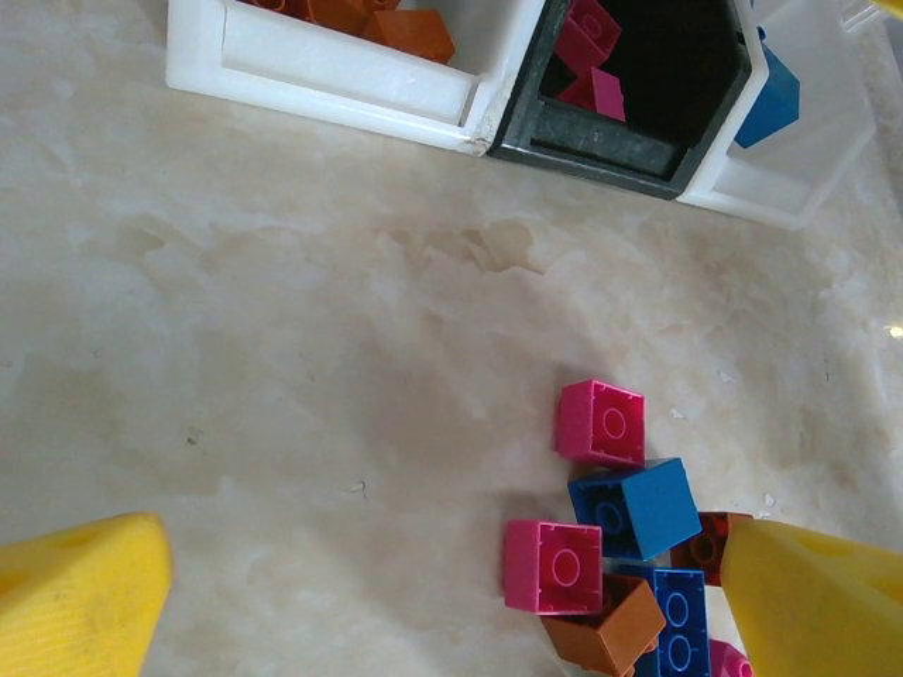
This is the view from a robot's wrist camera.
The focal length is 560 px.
### Tell me: which way should the gripper move sideways to avoid the blue brick at pixel (644,508), left or right?
A. left
B. right
A

### Where the blue brick at pixel (644,508) currently is, that's where the pink lego at pixel (553,560) should go; what's the move in the camera's left/right, up/down and forward/back directions?
A. left 0.039 meters / up 0.014 meters / forward 0.016 meters
B. right 0.039 meters / up 0.014 meters / forward 0.016 meters
B

